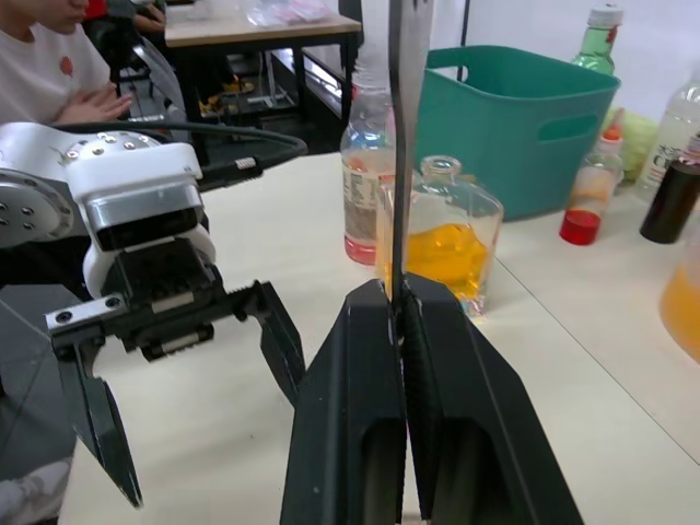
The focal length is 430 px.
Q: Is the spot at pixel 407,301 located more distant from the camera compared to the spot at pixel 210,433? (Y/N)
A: N
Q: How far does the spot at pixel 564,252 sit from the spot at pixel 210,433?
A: around 15.4 in
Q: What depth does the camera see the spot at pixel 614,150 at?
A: around 16.7 in
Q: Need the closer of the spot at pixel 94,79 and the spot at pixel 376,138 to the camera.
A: the spot at pixel 376,138
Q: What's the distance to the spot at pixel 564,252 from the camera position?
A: around 18.2 in
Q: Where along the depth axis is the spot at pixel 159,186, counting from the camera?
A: around 6.8 in
